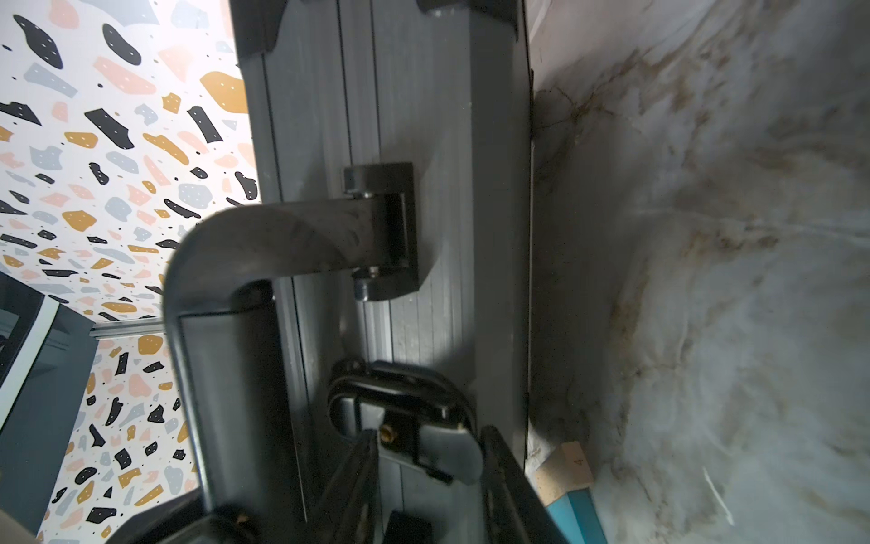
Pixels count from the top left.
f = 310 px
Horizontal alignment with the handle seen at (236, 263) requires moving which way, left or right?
left
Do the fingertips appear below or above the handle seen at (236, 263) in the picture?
below
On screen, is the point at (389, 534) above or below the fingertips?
below
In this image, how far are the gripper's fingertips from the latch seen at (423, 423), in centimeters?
0.6
